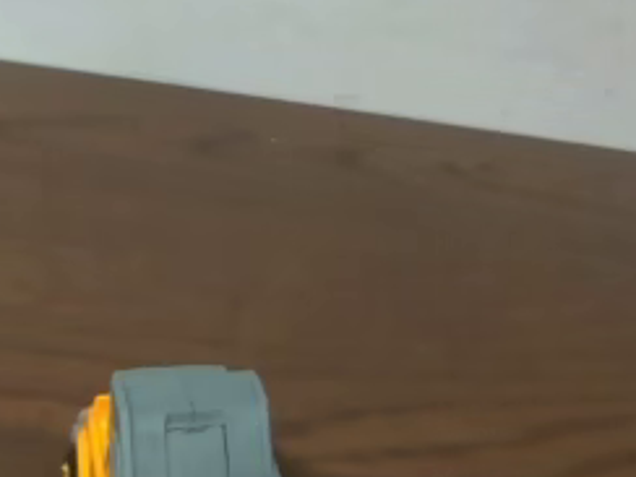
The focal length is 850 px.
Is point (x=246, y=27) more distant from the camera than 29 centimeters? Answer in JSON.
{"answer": true}
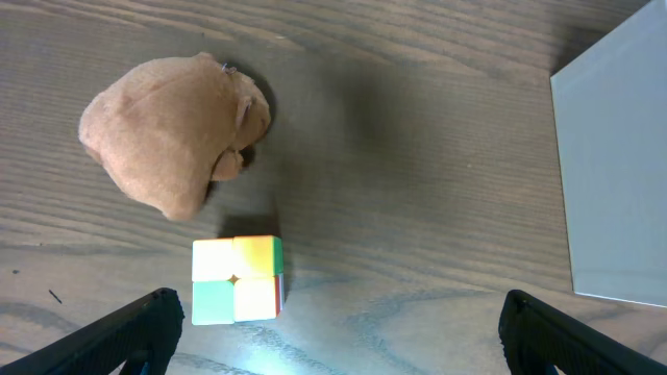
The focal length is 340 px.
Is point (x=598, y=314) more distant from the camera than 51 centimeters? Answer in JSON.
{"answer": false}
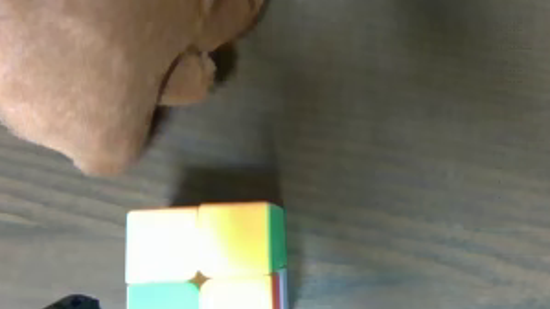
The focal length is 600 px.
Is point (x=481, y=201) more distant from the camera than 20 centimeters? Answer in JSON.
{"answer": true}
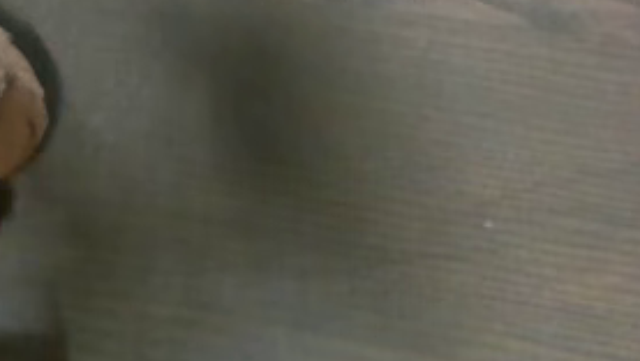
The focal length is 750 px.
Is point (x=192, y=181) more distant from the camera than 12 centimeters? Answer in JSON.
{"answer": true}
